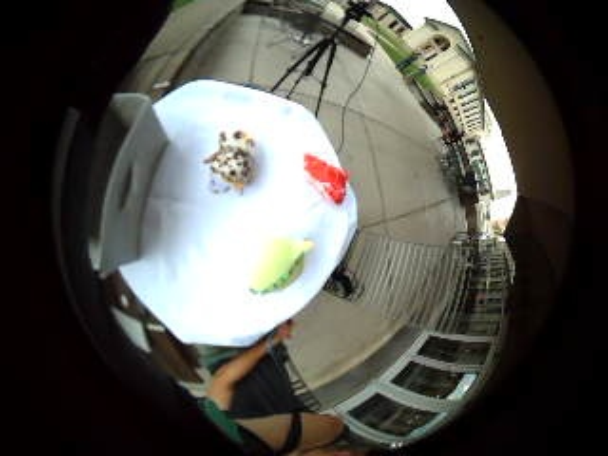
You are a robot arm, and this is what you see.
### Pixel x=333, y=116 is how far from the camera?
56 in

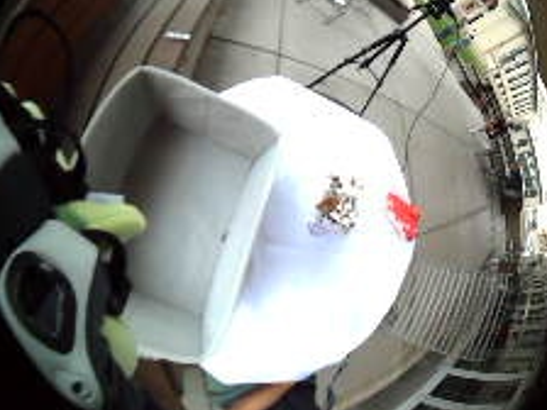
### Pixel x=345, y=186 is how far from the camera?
15 in

